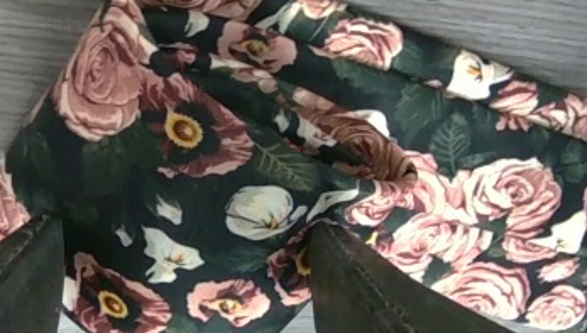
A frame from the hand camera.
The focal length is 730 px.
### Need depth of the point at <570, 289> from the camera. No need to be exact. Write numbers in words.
two hundred forty-four millimetres

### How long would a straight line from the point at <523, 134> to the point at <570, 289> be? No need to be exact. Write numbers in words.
seventy-three millimetres

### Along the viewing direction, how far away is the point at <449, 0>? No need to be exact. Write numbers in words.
one hundred seventy-four millimetres

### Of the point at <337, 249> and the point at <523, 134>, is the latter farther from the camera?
yes

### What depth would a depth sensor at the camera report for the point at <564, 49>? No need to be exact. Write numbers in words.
one hundred ninety-four millimetres

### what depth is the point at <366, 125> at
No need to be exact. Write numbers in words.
one hundred seventy-two millimetres

